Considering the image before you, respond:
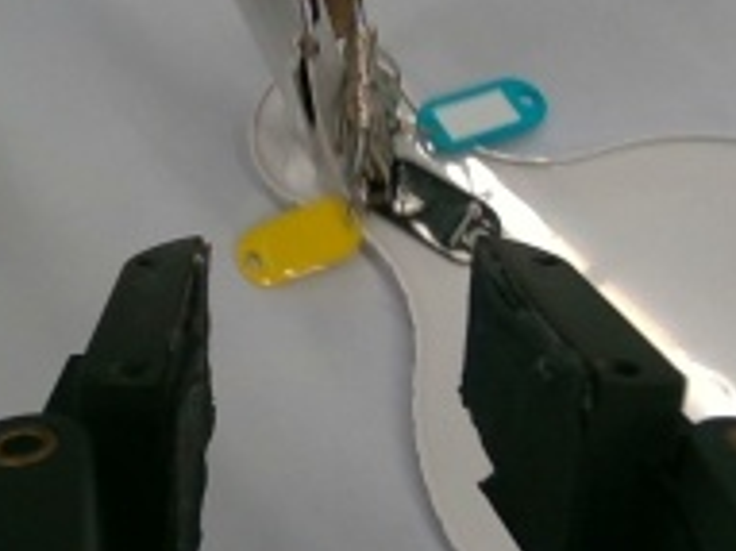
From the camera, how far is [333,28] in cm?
20.5

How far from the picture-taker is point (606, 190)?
285mm

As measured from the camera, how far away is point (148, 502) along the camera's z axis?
75mm

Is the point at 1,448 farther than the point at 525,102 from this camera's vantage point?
No

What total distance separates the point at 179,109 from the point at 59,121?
0.049 meters

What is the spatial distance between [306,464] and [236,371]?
39 mm

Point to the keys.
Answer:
(341, 28)

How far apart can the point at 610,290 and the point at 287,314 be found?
0.106 metres

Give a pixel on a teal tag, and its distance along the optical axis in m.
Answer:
[487, 109], 0.295 m

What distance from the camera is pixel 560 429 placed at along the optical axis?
0.267 ft

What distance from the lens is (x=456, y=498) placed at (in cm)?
26.2

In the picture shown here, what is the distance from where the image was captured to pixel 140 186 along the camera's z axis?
0.305 m

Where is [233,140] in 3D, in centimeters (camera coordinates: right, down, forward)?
(-5.0, -5.0, 30.4)

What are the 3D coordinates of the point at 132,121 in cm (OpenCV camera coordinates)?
(-9.0, -5.9, 31.0)

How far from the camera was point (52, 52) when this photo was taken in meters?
0.319

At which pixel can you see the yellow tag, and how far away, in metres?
(302,240), 0.286 metres

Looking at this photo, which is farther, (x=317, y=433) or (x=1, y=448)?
(x=317, y=433)

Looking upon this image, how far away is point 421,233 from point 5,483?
0.744 ft

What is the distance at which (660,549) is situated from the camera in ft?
0.259
